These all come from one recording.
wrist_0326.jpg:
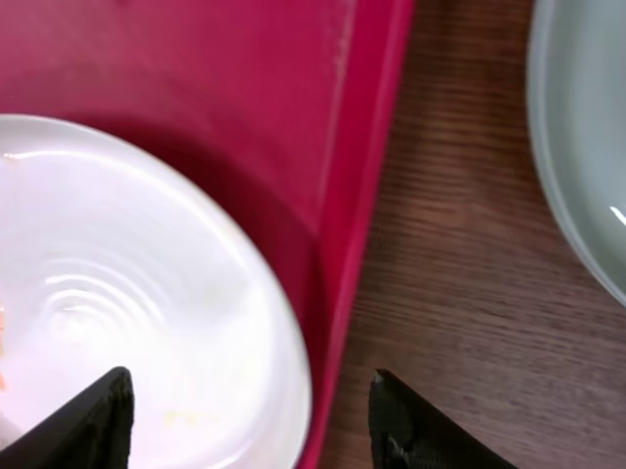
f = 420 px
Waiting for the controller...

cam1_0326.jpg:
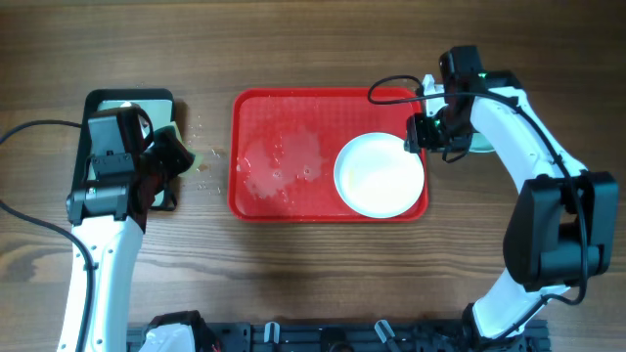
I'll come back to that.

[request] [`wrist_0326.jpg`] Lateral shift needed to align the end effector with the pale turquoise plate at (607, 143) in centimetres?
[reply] 9.8 cm right.
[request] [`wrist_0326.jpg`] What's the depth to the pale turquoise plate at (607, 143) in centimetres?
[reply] About 11.6 cm.
